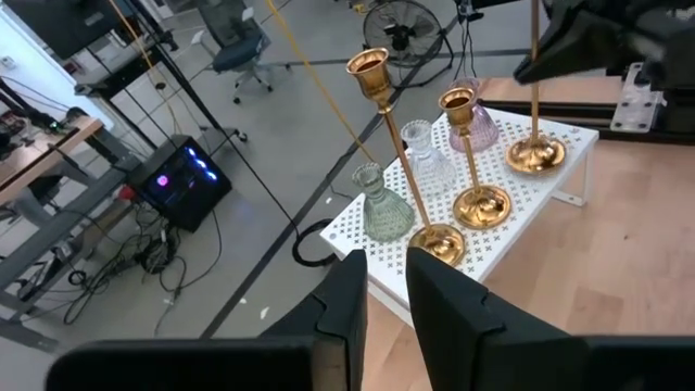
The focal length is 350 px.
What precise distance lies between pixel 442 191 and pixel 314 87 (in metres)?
2.90

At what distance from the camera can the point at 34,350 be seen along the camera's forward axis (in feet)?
7.19

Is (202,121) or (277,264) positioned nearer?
(277,264)

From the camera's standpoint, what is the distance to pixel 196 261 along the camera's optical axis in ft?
7.08

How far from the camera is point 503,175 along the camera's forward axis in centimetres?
44.7

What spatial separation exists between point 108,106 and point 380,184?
2.69 m

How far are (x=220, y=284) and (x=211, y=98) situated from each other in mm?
2720

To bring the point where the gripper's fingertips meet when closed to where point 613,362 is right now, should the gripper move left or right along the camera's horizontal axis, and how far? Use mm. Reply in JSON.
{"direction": "right", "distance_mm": 17}

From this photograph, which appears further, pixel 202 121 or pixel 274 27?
pixel 274 27

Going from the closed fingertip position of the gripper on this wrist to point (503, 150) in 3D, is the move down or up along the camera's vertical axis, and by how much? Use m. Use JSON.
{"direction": "up", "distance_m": 0.085}

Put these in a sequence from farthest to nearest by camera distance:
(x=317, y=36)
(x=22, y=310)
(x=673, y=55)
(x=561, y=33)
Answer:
1. (x=317, y=36)
2. (x=22, y=310)
3. (x=561, y=33)
4. (x=673, y=55)

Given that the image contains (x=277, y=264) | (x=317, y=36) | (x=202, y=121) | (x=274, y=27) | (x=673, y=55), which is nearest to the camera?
(x=673, y=55)

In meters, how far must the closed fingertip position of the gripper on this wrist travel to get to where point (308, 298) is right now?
0.04

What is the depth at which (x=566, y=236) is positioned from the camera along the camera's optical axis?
1.650 feet

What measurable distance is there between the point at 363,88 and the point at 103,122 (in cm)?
264.8

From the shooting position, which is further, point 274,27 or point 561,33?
point 274,27

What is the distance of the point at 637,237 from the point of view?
46.4 centimetres

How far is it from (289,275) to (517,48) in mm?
2100

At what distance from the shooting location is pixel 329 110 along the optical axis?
2778mm

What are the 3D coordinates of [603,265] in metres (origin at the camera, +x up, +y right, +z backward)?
(-0.087, 0.332, -0.457)

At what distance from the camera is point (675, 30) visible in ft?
0.81

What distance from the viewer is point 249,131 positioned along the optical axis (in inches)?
121.09

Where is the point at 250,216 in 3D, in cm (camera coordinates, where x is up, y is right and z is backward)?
(-11.3, -64.0, -225.2)

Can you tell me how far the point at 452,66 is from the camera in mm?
2517

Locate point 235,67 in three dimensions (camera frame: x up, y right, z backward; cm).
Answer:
(126.1, -110.7, -336.4)

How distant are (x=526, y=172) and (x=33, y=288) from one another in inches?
114.83

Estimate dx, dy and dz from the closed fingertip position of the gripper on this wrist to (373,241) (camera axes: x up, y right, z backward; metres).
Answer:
(-0.036, 0.019, -0.344)
